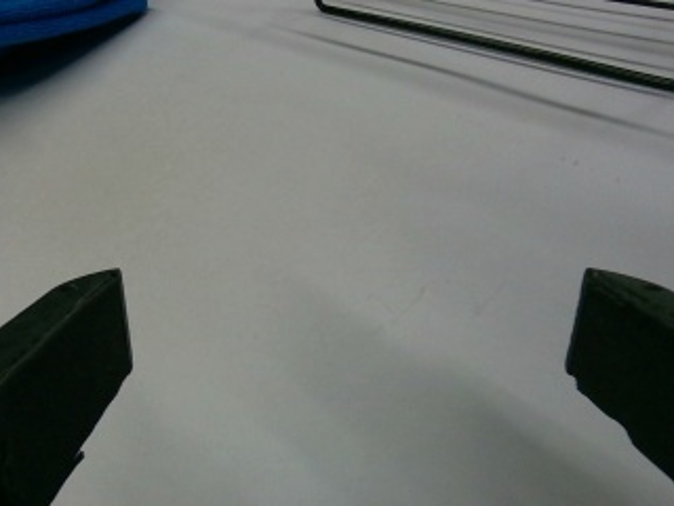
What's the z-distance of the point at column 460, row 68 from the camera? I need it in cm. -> 22.5 centimeters.
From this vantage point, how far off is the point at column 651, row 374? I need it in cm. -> 7.6 centimeters.
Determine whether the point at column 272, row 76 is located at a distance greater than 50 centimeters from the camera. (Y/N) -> N.
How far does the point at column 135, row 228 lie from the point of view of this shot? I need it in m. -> 0.195 meters.
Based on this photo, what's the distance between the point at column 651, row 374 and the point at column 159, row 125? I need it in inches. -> 9.3 inches.
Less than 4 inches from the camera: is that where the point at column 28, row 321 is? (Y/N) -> Y.
